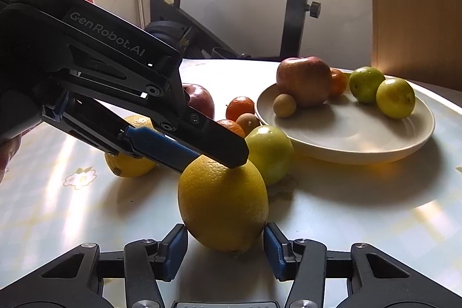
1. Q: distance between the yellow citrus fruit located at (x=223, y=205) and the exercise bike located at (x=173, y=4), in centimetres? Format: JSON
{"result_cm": 104.8}
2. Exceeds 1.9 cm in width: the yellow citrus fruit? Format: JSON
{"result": true}
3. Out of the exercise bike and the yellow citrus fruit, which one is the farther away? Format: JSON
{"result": "exercise bike"}
